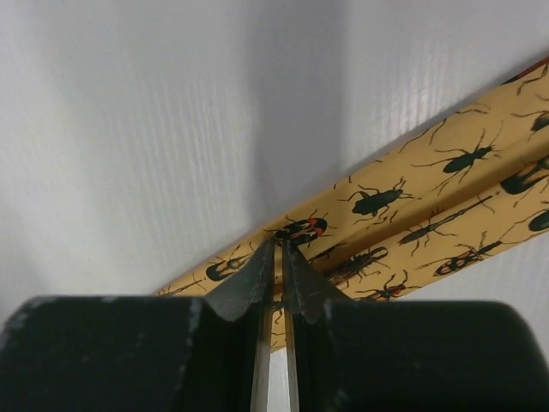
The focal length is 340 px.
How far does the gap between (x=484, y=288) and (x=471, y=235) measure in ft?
0.137

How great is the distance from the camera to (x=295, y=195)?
15.7cm

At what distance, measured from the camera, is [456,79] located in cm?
12.6

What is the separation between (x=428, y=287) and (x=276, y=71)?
0.411ft

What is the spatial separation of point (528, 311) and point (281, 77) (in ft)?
0.551

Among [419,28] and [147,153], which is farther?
[147,153]

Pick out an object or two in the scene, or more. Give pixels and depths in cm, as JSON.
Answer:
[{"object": "fabric", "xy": [445, 206], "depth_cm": 14.0}]

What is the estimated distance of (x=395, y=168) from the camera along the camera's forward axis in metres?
0.135

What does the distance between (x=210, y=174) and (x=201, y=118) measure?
26mm

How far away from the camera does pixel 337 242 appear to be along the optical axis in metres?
0.153

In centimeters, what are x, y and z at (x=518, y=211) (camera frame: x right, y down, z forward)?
(9.6, 0.3, 13.4)

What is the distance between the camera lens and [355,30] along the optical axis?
123 mm

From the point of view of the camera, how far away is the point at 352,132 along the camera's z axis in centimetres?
14.1

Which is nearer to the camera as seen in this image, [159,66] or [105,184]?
[159,66]

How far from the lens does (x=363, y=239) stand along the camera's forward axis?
0.151 meters

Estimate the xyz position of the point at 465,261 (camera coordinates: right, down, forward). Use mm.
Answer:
(81, 25, 147)

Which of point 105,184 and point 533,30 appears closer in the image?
point 533,30

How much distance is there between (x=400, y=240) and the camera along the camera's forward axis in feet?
0.477
